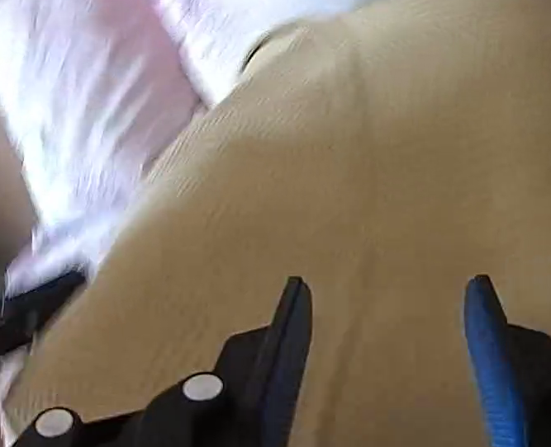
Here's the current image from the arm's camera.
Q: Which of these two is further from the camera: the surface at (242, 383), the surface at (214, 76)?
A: The surface at (214, 76)
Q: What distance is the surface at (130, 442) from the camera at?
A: Approximately 0.080 m
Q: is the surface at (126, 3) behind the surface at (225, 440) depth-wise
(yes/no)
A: Yes
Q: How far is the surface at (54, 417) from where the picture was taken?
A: Approximately 0.078 m
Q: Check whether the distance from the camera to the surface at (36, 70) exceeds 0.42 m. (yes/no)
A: Yes
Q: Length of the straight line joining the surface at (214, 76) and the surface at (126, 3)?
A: Approximately 0.155 m
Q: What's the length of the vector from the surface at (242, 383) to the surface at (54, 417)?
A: Approximately 0.035 m
